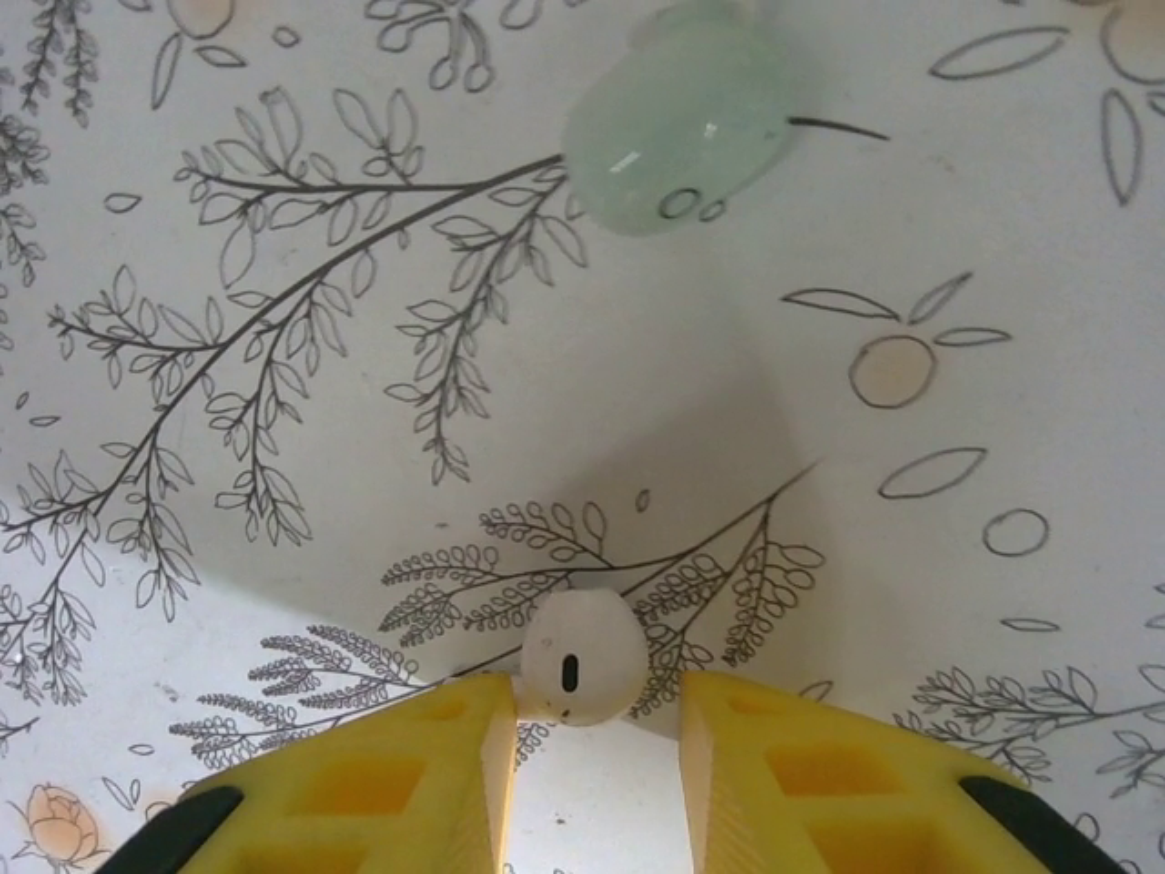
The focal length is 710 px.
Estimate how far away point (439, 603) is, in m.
0.098
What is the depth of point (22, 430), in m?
0.108
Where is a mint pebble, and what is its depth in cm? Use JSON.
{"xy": [678, 91], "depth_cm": 6.8}
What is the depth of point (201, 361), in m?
0.096
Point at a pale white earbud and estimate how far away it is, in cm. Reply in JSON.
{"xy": [583, 660], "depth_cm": 8.6}
